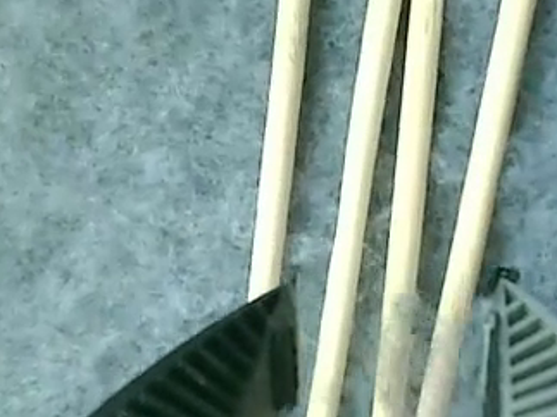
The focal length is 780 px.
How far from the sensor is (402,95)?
0.141 metres

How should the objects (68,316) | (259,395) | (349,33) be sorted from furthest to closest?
(68,316) > (349,33) > (259,395)

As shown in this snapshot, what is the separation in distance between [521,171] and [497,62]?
0.067 feet

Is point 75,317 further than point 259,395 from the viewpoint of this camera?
Yes

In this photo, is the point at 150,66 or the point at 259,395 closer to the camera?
the point at 259,395

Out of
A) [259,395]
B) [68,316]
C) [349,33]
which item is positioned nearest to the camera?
[259,395]

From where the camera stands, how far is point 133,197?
0.505 ft

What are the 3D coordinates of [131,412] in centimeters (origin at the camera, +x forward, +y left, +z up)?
(10.0, 1.8, -2.6)

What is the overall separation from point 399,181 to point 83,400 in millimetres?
79

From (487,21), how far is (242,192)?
5.5 cm

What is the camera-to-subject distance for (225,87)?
0.481 ft

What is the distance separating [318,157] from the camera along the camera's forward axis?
0.478ft

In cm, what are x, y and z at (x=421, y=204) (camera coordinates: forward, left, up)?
(14.2, -2.6, 0.1)

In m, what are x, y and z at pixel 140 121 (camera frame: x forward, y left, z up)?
(0.151, 0.026, 0.017)

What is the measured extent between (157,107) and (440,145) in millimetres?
54

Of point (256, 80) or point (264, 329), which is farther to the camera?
point (256, 80)

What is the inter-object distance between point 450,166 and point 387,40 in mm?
26

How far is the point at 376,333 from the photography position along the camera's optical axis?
0.148 metres

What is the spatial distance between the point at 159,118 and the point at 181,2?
0.072ft

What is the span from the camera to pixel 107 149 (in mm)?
153

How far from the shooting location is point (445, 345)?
14.5cm

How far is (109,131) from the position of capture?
0.501 feet

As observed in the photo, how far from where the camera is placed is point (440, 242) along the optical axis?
144mm
